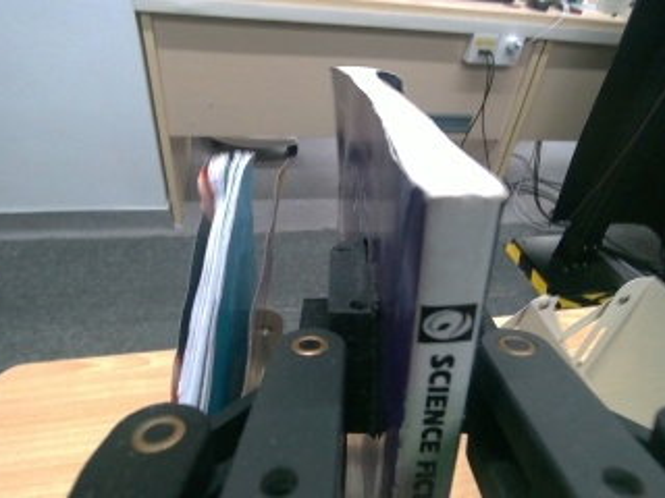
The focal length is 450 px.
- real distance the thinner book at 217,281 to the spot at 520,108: 5.3 feet.
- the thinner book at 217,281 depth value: 0.4 feet.
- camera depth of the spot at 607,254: 5.2 feet.
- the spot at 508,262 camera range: 5.3 feet.
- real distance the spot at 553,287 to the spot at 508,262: 0.6 feet.
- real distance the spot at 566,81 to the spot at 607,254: 2.0 feet.
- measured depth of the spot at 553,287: 4.8 feet.
